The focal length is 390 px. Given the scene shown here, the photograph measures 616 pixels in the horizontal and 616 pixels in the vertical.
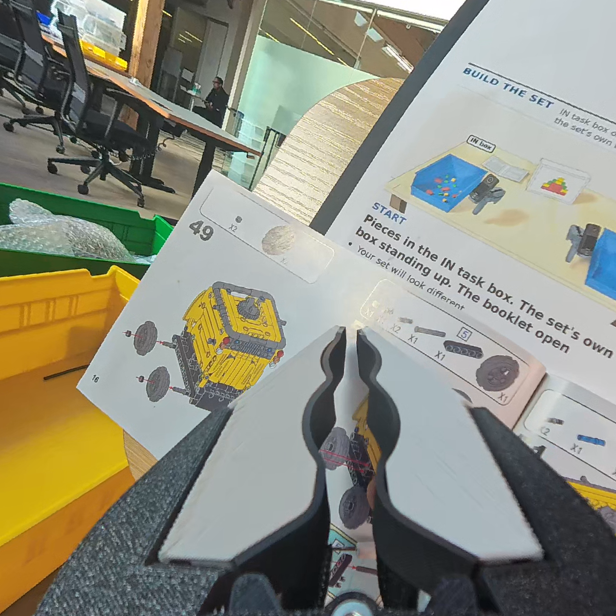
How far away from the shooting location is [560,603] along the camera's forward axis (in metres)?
0.047

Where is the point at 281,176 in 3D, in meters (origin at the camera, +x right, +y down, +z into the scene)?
(-0.011, -0.061, 0.210)

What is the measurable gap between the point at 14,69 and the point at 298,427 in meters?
5.334

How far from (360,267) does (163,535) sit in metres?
0.130

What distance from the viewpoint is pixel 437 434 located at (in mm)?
81

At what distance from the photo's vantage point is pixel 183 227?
8.22 inches

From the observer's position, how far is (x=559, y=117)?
0.178m

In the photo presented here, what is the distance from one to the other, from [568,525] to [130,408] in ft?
0.607

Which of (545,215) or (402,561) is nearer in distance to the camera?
(402,561)

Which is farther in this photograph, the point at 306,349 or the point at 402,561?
the point at 306,349

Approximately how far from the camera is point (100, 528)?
6.7 cm

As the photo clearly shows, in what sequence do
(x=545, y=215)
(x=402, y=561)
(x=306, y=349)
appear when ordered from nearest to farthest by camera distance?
(x=402, y=561), (x=306, y=349), (x=545, y=215)

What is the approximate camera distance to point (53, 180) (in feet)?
10.741

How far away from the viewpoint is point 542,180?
16.9cm

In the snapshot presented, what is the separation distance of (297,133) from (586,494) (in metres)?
0.206

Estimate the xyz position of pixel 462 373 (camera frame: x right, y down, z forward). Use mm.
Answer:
(60, 27, 143)

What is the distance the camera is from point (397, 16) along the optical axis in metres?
4.419
